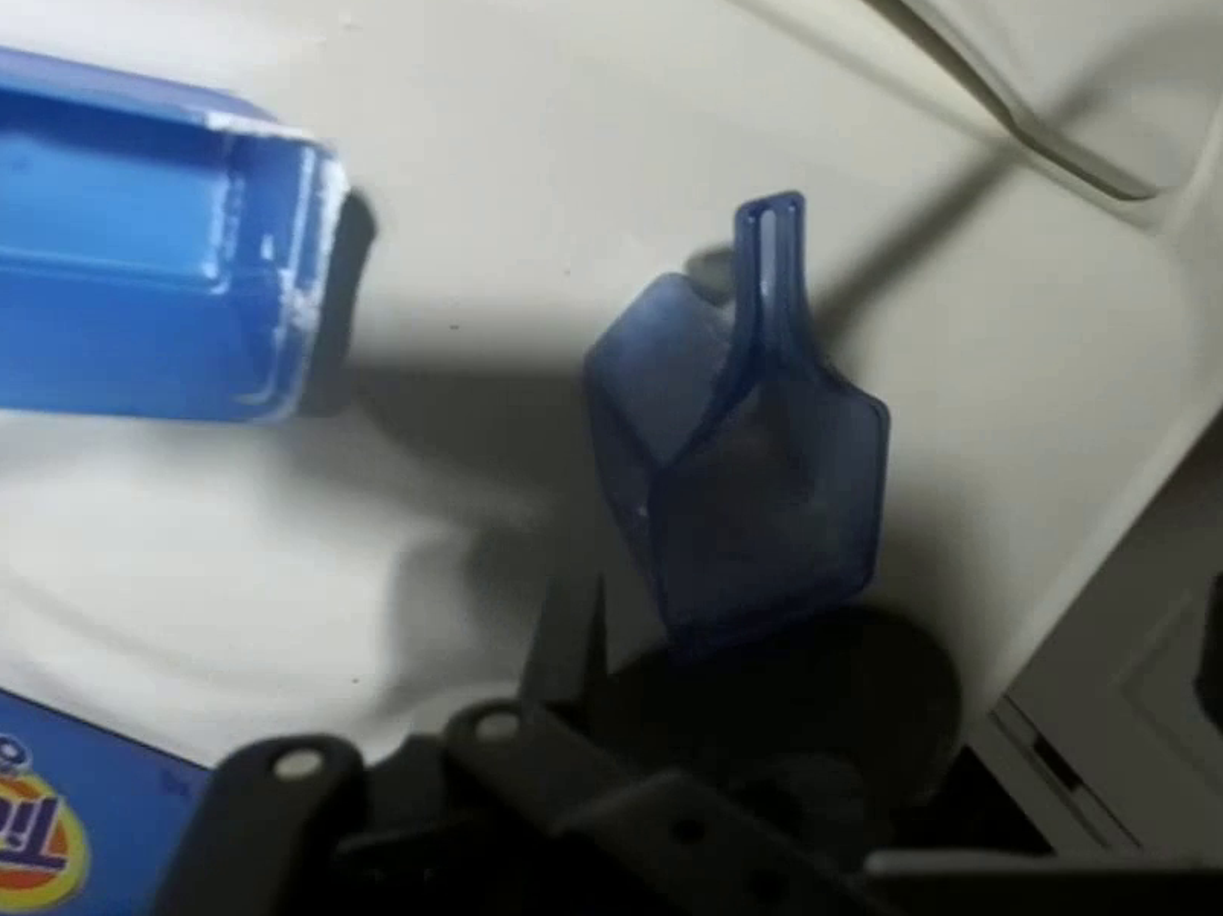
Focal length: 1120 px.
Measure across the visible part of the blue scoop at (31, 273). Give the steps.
True size ≈ 6.7 cm
Edge pixels: (22, 409), (47, 56)
Size in the image = √((47 − 22)² + (409 − 56)²) = 354 px
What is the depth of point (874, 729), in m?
0.467
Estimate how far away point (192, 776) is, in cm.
32.0
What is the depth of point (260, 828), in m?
0.097
